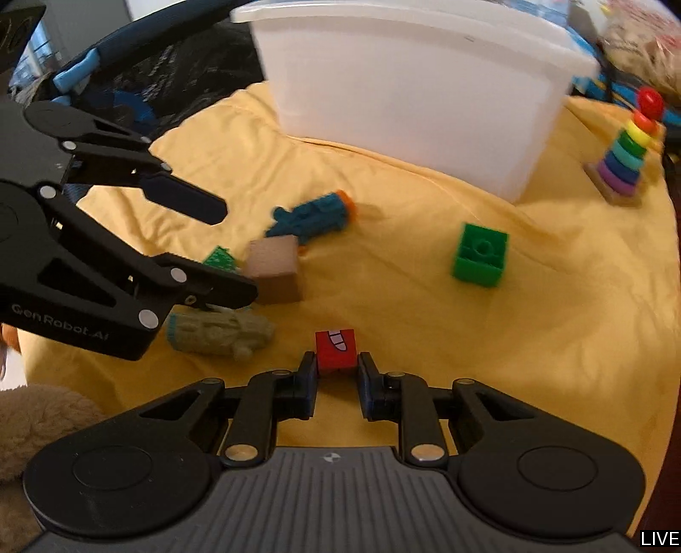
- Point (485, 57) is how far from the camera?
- 5.2 inches.
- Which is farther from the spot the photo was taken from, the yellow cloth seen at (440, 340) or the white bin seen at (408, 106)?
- The white bin.
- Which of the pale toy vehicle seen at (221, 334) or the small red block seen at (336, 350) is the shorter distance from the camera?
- The small red block.
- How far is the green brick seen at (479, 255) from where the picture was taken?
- 6.8 inches.
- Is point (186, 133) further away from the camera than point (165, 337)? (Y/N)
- Y.
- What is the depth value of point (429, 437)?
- 2.4 inches.
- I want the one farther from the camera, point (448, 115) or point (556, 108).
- Point (448, 115).
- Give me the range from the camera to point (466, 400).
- 3.0 inches.
